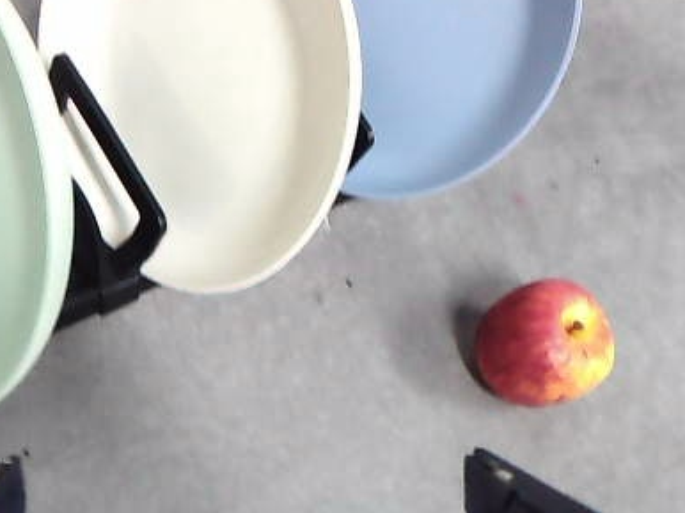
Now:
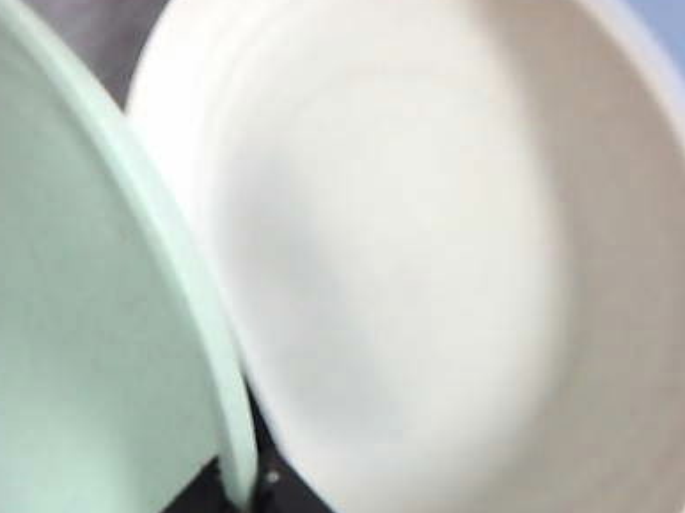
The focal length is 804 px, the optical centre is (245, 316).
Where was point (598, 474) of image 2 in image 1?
[317, 143]
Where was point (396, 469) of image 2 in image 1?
[223, 217]
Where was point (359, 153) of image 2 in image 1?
[173, 16]
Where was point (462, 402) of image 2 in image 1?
[251, 150]
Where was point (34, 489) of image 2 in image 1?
out of view
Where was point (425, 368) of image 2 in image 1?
[229, 139]
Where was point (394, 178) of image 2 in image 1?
[194, 23]
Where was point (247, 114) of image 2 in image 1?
[106, 10]
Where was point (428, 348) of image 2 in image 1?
[228, 125]
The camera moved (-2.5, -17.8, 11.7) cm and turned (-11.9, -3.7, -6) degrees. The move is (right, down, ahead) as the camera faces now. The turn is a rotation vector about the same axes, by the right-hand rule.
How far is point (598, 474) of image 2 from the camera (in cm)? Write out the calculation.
Match in image 1: (317, 143)
Lens distortion: small
With the camera's turn undone = (317, 143) rotated by (11.9, 3.7, 6) degrees = (405, -33)
Shift in y = -33 - 474 = -507 px
Pixels from centre = -33 - 316 = -349 px
Depth = (focal length × move down - pixels from centre × move ahead) / shift = (804 × (-17.8) - (-349) × 11.7) / (-507) = (-14311.2 - (-4083.3)) / (-507) = -10227.9 / (-507) = 20.2 cm
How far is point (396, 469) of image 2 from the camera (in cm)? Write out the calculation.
Match in image 1: (223, 217)
Lens distortion: small
With the camera's turn undone = (223, 217) rotated by (11.9, 3.7, 6) degrees = (295, 41)
Shift in y = 41 - 469 = -428 px
Pixels from centre = 41 - 316 = -275 px
Depth = (focal length × move down - pixels from centre × move ahead) / shift = (804 × (-17.8) - (-275) × 11.7) / (-428) = (-14311.2 - (-3217.5)) / (-428) = -11093.7 / (-428) = 25.9 cm
